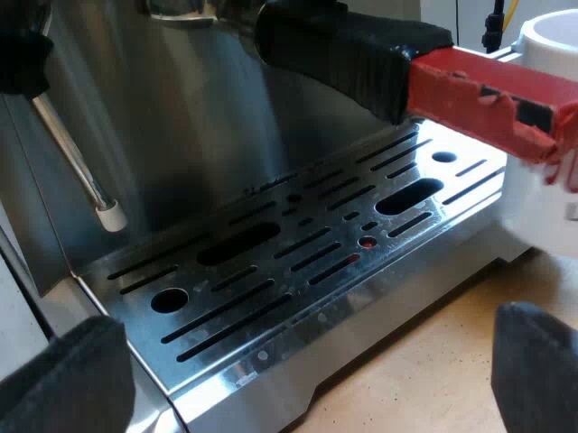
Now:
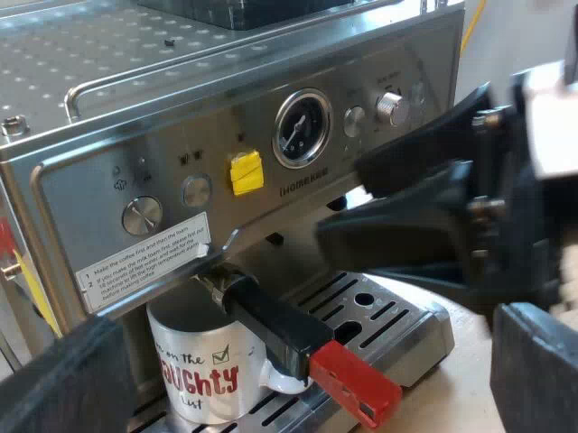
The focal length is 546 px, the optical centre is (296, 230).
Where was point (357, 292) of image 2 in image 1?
[434, 150]
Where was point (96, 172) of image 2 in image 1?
out of view
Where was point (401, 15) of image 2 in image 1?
out of view
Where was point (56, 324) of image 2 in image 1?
out of view
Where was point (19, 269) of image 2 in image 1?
out of view
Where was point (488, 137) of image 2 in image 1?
out of view
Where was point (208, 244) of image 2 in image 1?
out of view
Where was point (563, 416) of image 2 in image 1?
on the gripper
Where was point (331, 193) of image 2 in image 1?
out of view
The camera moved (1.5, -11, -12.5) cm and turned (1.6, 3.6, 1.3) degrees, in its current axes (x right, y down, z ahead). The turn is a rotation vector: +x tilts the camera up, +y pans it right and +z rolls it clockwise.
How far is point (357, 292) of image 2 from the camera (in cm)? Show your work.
Match in image 1: (434, 150)
Lens distortion: small
Without the rotation = (434, 150) rotated by (-1.6, -3.6, -1.3) degrees = (396, 164)
Shift in y = 164 − 292 = -128 px
Pixels from centre = 164 − 230 = -66 px
Depth = (focal length × move down − pixels from centre × move ahead) / shift = (546 × (-11) − (-66) × (-12.5)) / (-128) = (-6006 − 825) / (-128) = -6831 / (-128) = 53.4 cm
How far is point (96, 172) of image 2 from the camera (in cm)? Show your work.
Match in image 1: out of view, so can't triangulate
Depth ≈ 23.5 cm
